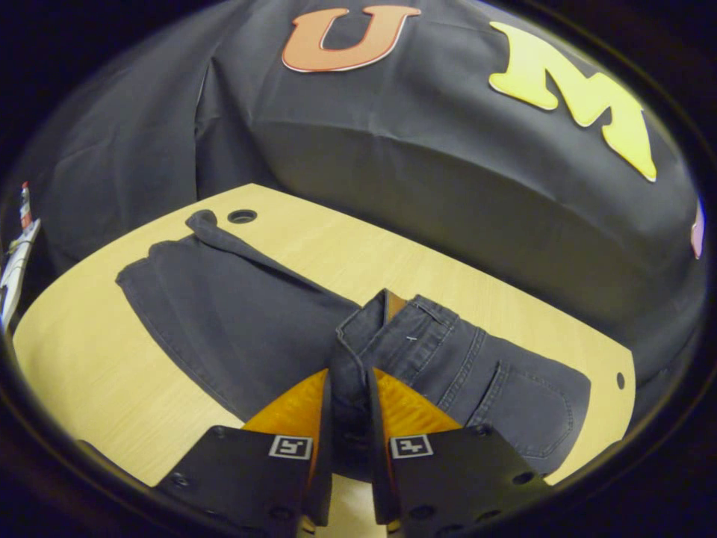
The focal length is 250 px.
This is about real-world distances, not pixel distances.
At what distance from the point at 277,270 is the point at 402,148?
30.2 cm

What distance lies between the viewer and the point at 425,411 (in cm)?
8.7

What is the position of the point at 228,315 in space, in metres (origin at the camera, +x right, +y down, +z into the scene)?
(-0.122, 0.049, 0.198)

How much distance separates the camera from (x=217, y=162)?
17.07 inches

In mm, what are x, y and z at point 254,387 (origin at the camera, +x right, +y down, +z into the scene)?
(-80, 103, 150)

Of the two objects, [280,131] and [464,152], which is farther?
[280,131]

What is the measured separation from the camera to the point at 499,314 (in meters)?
0.31

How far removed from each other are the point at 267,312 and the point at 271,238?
17.2cm

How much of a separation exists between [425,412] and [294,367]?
0.12 metres

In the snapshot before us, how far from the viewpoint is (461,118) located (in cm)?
28.0

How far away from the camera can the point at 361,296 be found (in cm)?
28.4

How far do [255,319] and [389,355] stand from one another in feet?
0.41

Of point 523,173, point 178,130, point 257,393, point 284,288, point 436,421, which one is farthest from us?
point 178,130

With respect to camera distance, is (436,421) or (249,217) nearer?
(436,421)

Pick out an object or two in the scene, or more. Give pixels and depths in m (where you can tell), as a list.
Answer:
- waistband [358,336]: 0.178 m
- desk [93,373]
- jeans [228,314]: 0.199 m

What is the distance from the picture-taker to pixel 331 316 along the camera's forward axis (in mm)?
226

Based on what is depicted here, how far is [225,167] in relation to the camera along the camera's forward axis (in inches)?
17.59

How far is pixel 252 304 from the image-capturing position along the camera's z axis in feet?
0.71
